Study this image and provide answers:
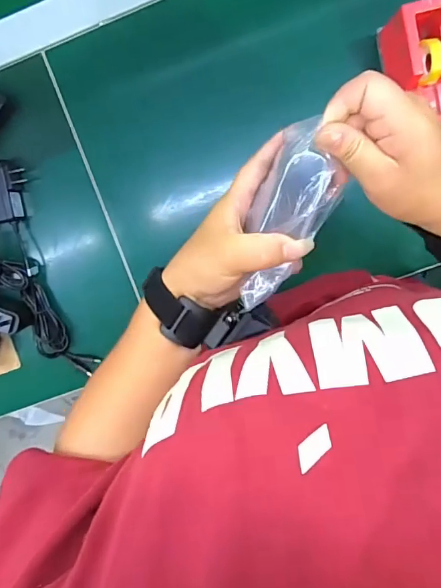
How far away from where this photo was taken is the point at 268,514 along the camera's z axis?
0.634 ft

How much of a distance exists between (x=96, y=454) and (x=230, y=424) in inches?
5.93

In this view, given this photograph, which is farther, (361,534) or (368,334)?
(368,334)

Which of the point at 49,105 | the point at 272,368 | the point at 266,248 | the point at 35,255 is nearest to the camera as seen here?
the point at 272,368

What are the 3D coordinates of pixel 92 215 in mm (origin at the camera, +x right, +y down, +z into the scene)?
(-156, -97, 533)

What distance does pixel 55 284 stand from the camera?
1.831 feet

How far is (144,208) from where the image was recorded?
1.810 ft

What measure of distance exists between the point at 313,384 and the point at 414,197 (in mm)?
127

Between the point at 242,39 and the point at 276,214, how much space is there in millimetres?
397

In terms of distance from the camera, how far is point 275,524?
0.189 metres

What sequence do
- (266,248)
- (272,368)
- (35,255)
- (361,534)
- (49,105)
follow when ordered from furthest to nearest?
(35,255) → (49,105) → (266,248) → (272,368) → (361,534)

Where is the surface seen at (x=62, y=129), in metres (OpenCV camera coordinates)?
(-0.189, -0.197, 0.509)

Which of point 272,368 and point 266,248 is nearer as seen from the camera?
point 272,368

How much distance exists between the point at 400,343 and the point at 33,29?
519 millimetres

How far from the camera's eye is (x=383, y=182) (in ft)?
0.848

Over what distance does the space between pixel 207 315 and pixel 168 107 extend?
34.0 cm

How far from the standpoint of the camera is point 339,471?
200mm

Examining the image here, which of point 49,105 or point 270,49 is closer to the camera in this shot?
point 49,105

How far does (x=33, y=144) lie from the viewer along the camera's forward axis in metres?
0.522

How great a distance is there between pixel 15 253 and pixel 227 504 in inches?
18.77

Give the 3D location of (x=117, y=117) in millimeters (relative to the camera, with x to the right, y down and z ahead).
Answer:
(-128, -219, 527)

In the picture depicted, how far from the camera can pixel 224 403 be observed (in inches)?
9.30

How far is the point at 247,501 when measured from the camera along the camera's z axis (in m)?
0.198
